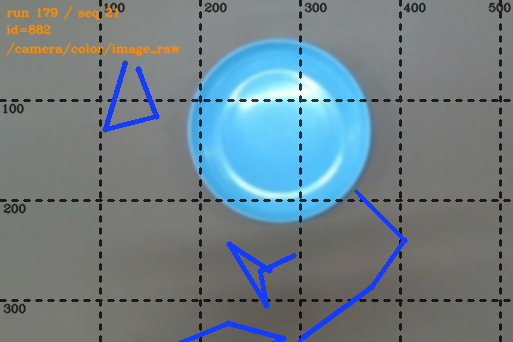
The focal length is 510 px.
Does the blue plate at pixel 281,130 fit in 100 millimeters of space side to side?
nope

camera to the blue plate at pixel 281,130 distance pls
561 millimeters

